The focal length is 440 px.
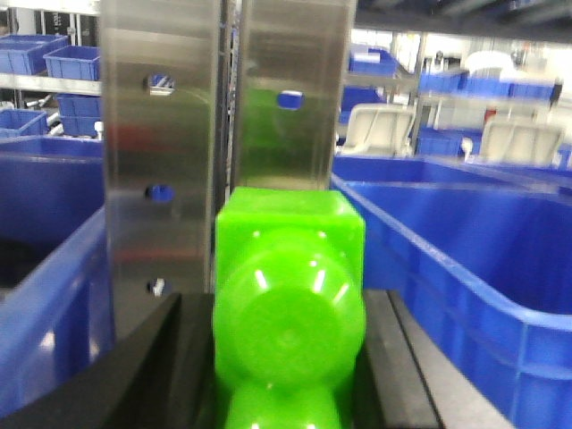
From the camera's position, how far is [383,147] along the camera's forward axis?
191.0 centimetres

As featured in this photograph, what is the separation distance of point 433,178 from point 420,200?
35.6 centimetres

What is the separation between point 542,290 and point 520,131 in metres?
1.59

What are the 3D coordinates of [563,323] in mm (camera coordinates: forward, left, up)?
(208, -135, -61)

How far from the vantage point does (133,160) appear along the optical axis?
197mm

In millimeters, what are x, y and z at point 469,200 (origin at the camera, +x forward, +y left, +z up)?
(621, -272, -8)

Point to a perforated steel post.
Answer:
[162,134]

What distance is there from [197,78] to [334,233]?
0.11m

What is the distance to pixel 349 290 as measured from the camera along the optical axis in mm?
88

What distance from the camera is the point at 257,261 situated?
8.9 cm

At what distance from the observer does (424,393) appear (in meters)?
0.08

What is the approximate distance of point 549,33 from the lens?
32.96 inches

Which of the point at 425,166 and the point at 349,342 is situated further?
the point at 425,166

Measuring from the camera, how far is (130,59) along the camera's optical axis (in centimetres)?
17.8

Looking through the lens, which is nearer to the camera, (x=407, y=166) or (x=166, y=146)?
(x=166, y=146)

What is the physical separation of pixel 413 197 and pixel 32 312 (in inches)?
20.27

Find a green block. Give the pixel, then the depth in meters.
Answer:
[288, 269], 0.087 meters

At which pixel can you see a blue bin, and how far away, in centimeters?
[483,269], 65.3 centimeters

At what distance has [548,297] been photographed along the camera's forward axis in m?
0.58

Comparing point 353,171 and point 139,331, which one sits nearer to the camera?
point 139,331
